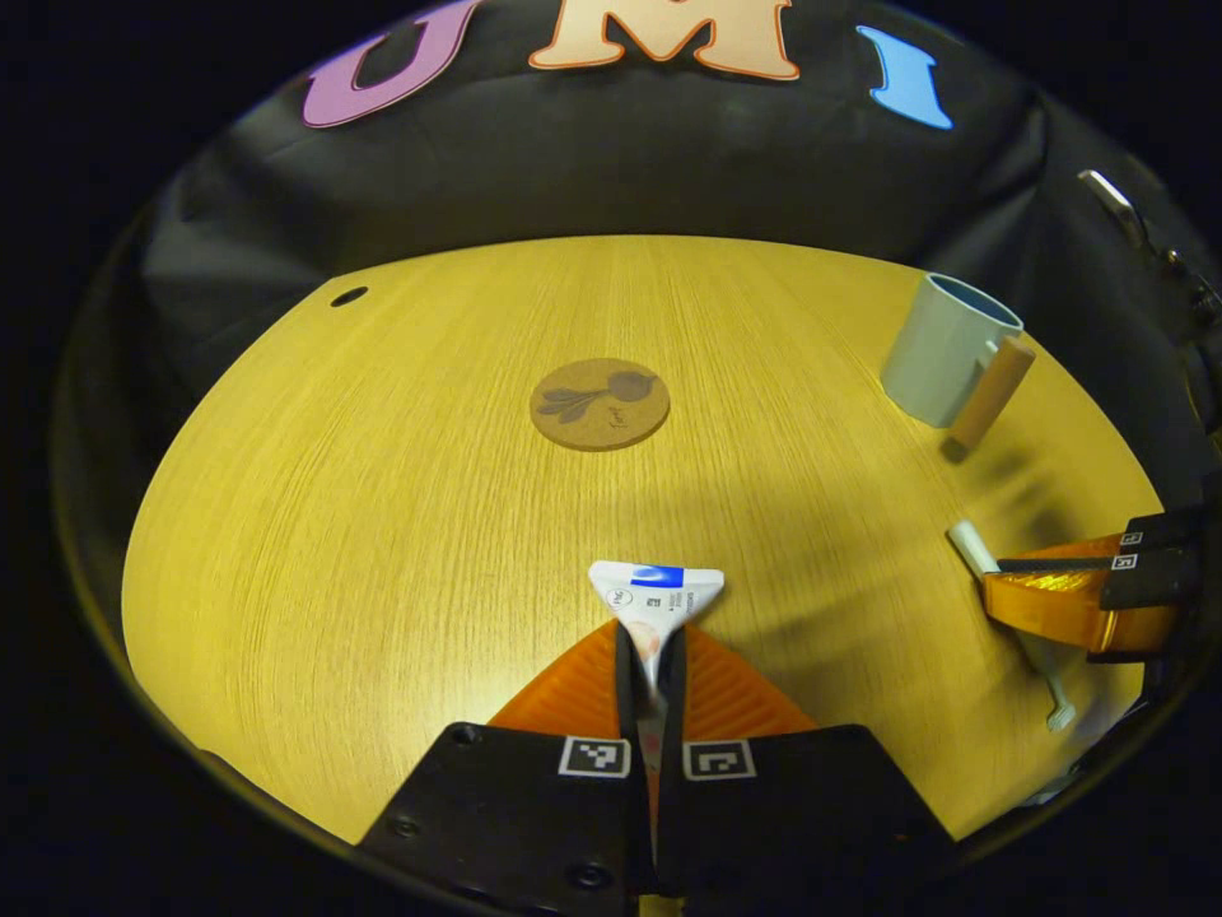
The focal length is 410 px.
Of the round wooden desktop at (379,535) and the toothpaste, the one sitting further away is the round wooden desktop.
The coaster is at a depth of 243 mm.
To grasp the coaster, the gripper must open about 86 mm.
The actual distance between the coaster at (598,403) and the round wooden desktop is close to 155 mm.
